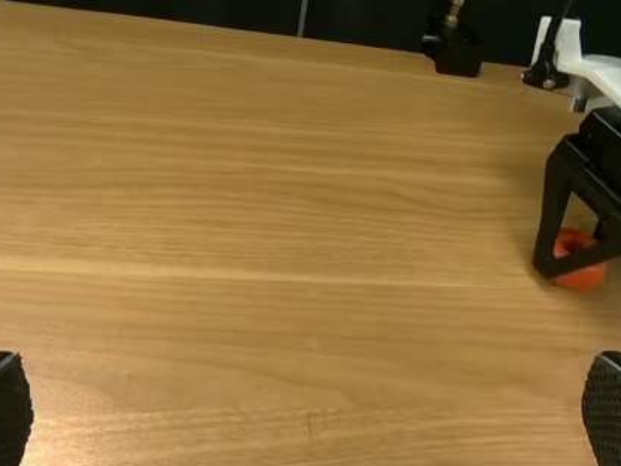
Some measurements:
By what amount is the spot at pixel (521, 194) deeper than the spot at pixel (369, 360)? I need it in m. Just the number. 0.148
Is it more than 0.1 meters from the camera to the spot at pixel (408, 330)? Answer yes or no. yes
What's the distance from my viewpoint to the spot at pixel (444, 70)? I need it in m. Just the number. 0.590
Find the depth of the spot at pixel (324, 144). I need it in m. Just the number. 0.440
Distance between the spot at pixel (444, 70) and the spot at pixel (400, 211) please
I need it in m. Just the number. 0.262
